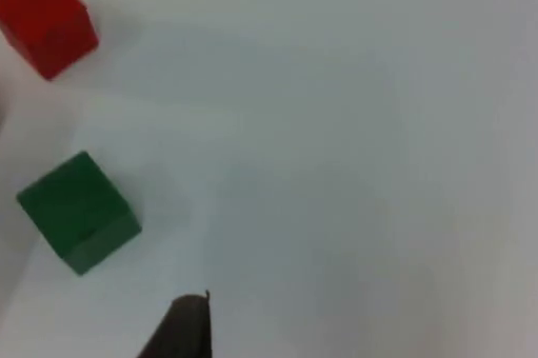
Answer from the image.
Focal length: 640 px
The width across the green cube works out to 48 mm.
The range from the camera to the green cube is 368 mm.
